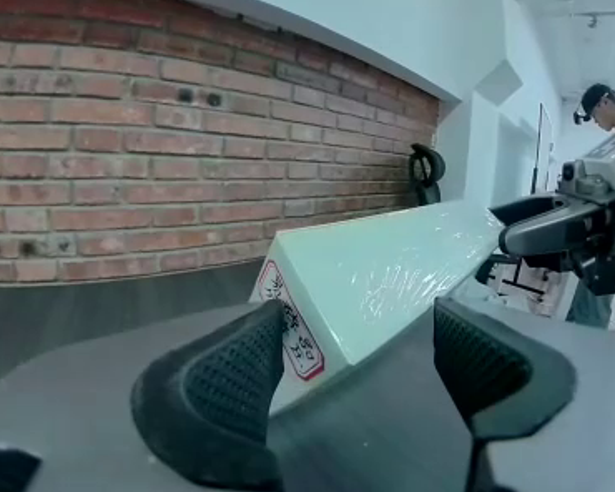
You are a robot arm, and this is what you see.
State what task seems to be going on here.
Grasping or handling a box
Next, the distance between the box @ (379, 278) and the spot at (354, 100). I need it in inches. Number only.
34.3
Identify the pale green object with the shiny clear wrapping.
It is a box with a red-bordered label on its side.
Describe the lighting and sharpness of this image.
The scene is brightly and evenly lit, but the picture is a little soft.
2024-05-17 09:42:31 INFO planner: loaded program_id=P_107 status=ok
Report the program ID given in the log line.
The program ID is P_107.
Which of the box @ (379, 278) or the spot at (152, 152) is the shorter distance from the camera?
box @ (379, 278)
